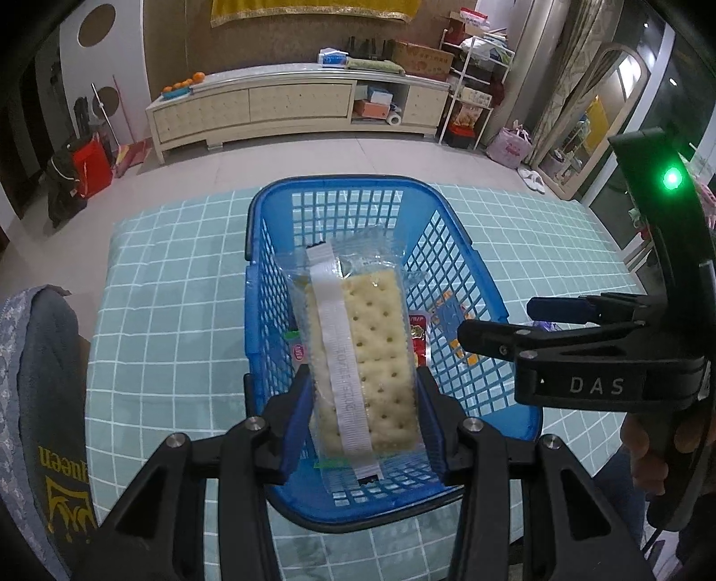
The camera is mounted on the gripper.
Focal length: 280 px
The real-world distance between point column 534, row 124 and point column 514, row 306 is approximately seventy-seven inches.
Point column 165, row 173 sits forty-one inches from the camera.
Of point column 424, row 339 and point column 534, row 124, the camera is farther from point column 534, row 124.
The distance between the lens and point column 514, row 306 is thirteen inches.
